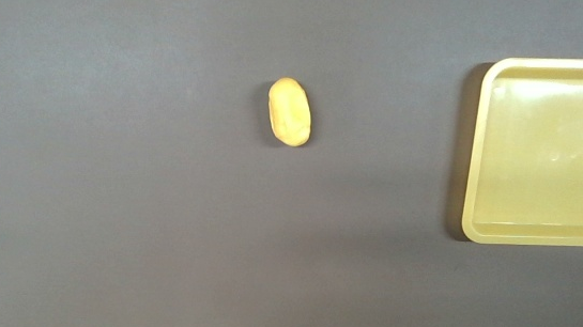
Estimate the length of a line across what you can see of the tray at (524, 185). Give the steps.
Physical size ≈ 26.0 cm
Opposite edges: (522, 59), (522, 244)
Apparent size = 244 - 59 = 185 px
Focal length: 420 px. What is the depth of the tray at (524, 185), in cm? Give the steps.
Distance = focal length * physical size / apparent size = 420 * 26.0 / 185 = 59.0 cm
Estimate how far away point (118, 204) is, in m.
0.63
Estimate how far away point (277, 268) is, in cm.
64.7
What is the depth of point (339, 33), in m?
0.57
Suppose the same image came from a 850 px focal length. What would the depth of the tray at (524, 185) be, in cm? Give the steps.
Distance = focal length * physical size / apparent size = 850 * 26.0 / 185 = 119.5 cm
